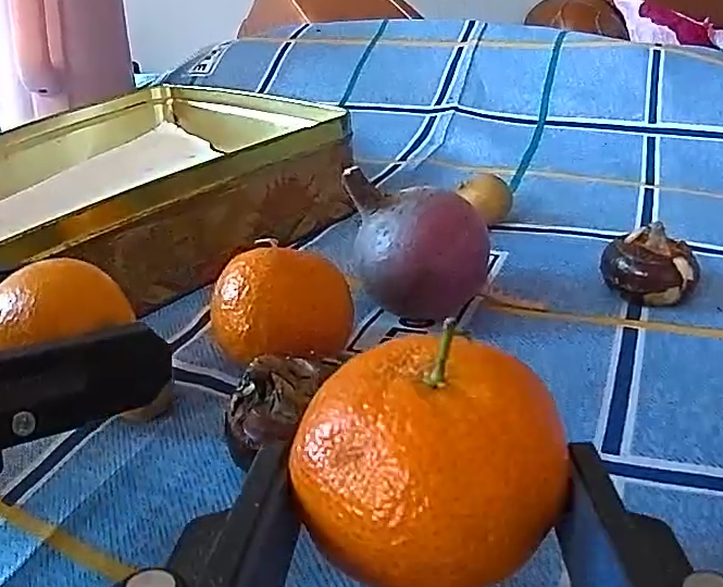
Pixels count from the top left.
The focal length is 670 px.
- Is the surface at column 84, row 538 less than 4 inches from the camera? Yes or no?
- No.
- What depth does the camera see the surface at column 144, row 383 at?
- 13.5 centimetres.
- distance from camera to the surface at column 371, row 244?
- 23.4 centimetres.
